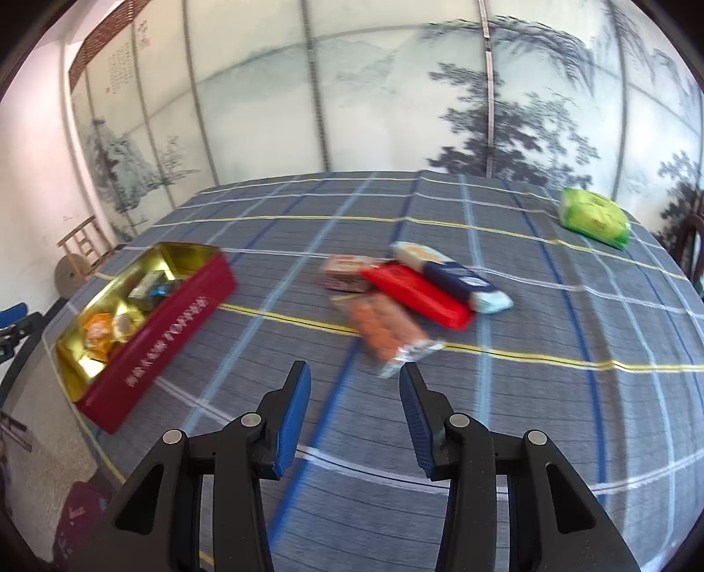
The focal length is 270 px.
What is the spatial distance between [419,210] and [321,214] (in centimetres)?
15.8

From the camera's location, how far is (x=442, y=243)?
32.4cm

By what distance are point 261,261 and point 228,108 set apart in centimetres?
79.1

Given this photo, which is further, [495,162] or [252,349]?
[495,162]

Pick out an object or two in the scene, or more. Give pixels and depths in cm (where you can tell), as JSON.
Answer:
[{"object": "sausage pack", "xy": [382, 330], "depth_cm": 20.6}, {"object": "tin", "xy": [145, 317]}]

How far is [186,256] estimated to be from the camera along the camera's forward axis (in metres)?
0.325

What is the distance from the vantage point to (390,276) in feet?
0.779

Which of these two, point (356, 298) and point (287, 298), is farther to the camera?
point (287, 298)

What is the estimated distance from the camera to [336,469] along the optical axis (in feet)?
0.472

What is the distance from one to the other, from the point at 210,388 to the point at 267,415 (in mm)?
155

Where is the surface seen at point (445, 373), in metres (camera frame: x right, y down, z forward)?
(0.069, 0.056, 0.188)

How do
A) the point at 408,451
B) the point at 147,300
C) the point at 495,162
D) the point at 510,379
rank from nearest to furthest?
the point at 408,451, the point at 510,379, the point at 147,300, the point at 495,162

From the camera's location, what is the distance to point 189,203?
682 millimetres

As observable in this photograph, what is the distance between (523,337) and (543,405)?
0.066 meters

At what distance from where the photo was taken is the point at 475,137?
58.7 centimetres

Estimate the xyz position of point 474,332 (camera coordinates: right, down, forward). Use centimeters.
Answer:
(10.4, 2.9, 21.4)

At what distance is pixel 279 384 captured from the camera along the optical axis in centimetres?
19.7

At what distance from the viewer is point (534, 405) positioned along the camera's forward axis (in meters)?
0.153
